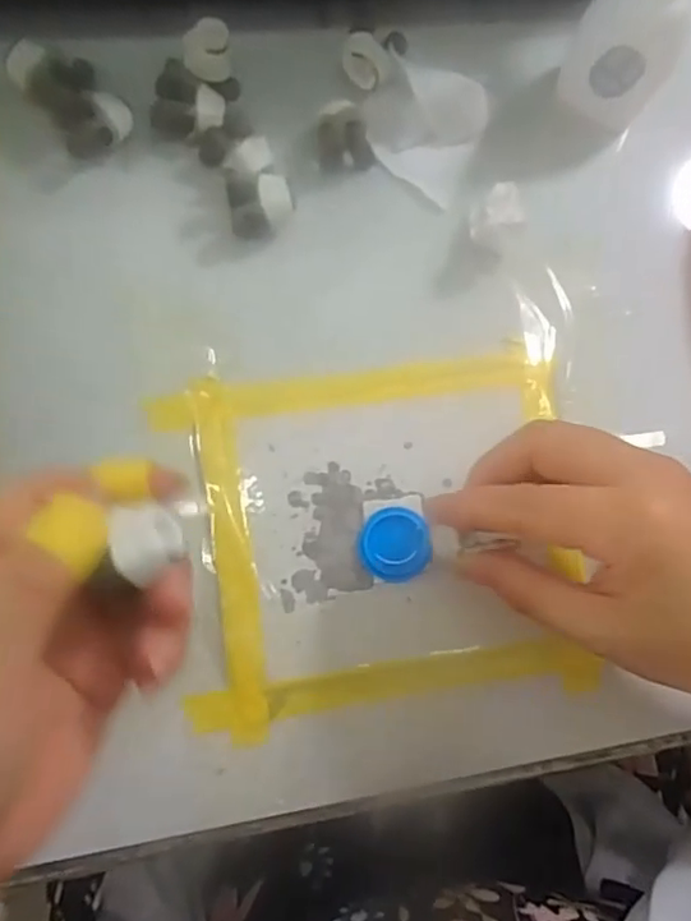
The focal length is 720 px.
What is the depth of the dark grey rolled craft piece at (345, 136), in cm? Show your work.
Opposite edges: (344, 100), (344, 172)
Real size ≈ 3.1 cm
Apparent size = 172 − 100 = 72 px
Distance = focal length × real size / apparent size = 720 × 3.1 / 72 = 31.0 cm
